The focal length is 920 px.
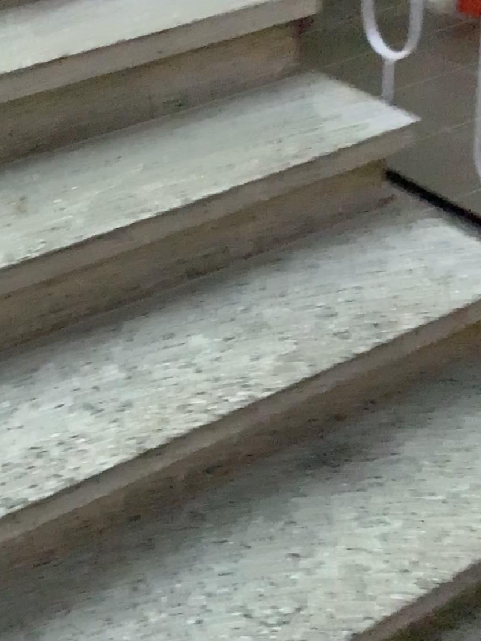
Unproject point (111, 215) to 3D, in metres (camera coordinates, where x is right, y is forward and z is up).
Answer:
(-0.20, 1.42, 0.16)

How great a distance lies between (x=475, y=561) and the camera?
4.06ft

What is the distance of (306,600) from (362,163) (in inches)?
31.2

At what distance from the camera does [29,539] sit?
1225 mm

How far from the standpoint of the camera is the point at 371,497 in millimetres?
1339

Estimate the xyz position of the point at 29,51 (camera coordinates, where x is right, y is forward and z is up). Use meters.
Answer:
(-0.35, 1.56, 0.45)

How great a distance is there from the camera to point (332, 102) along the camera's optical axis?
1730mm

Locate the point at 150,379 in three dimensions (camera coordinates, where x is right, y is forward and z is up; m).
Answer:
(-0.13, 1.34, -0.09)

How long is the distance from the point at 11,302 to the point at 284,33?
2.61 ft

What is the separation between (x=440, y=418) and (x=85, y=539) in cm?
59

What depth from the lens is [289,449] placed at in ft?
4.69

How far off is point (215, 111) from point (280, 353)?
57 cm

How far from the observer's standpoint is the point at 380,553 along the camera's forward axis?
49.1 inches

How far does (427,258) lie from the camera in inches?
62.2

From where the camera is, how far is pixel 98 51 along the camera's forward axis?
5.18ft

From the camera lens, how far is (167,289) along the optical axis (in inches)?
60.7
